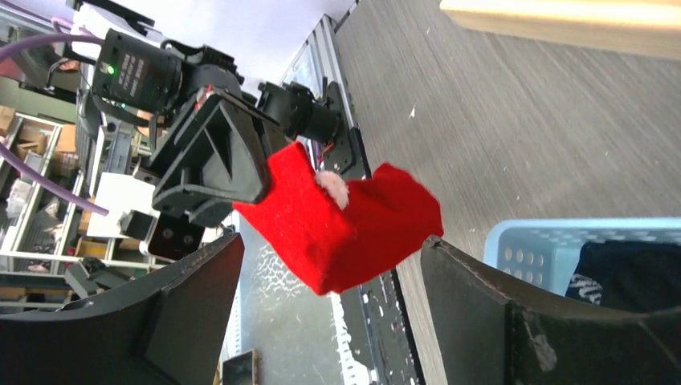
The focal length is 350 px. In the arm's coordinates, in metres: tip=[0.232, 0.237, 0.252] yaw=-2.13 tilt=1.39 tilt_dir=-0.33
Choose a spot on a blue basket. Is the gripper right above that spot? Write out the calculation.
Blue basket: at (532, 246)
Spot straight below the gripper: (556, 288)
Offset right in the image ≈ 0.004 m
Offset up in the image ≈ 0.029 m
Image right, in the arm's axes = (cos(yaw), sin(yaw)) = (cos(-2.13), sin(-2.13)) = (-0.531, -0.848)
Image up, in the arm's axes = (-sin(yaw), cos(yaw)) = (0.848, -0.531)
Move = offset right × image right + offset up × image up = 0.004 × (-0.531, -0.848) + 0.029 × (0.848, -0.531) = (0.022, -0.019) m
New position = tip + move = (0.232, 0.237) + (0.022, -0.019) = (0.254, 0.218) m
Distance to move = √(0.022² + (-0.019)²) = 0.029 m
Lined up (within 0.02 m)? 0.029 ≥ 0.02, so no
